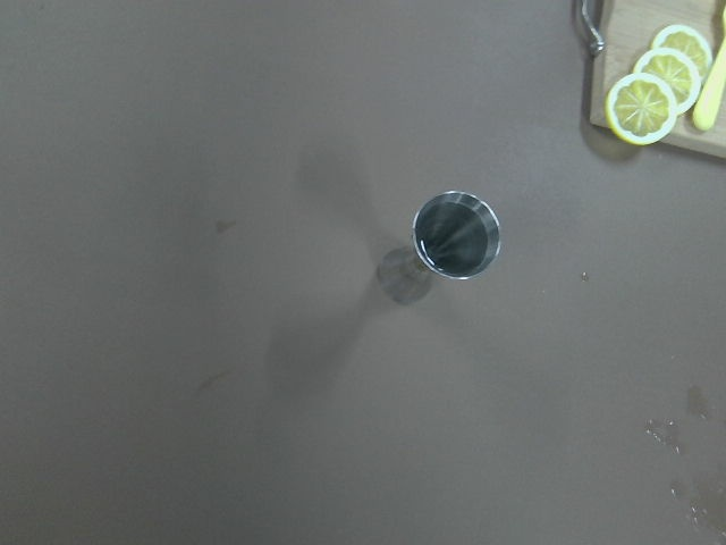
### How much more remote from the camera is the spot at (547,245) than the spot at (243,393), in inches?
The depth gap between the spot at (243,393) and the farther spot at (547,245) is 2.3 inches.

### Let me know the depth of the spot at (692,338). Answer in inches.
The spot at (692,338) sits 16.5 inches from the camera.

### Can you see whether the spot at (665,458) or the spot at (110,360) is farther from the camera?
In this photo, of the spot at (665,458) and the spot at (110,360), the more distant one is the spot at (665,458).

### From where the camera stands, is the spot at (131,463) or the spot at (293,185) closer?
Of the spot at (131,463) and the spot at (293,185), the lower depth value goes to the spot at (131,463).

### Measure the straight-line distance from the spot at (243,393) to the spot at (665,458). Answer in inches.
The direct distance between the spot at (243,393) and the spot at (665,458) works out to 12.5 inches.

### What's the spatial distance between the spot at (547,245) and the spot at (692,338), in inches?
The direct distance between the spot at (547,245) and the spot at (692,338) works out to 5.5 inches.

